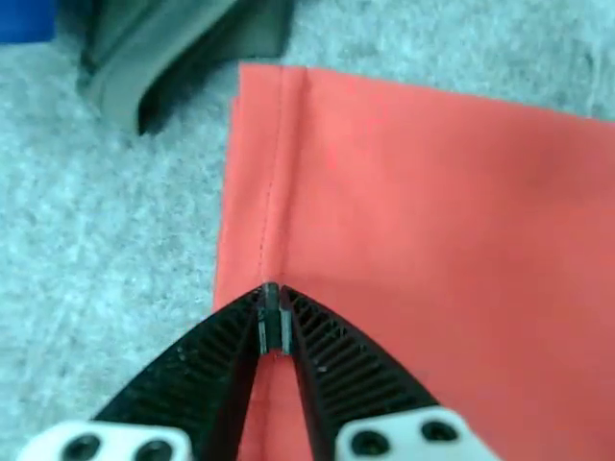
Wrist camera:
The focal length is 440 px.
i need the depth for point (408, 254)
~12.9 cm.
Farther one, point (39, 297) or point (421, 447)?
Point (39, 297).
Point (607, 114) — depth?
~13.3 cm.
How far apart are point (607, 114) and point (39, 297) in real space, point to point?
~18.0 cm.
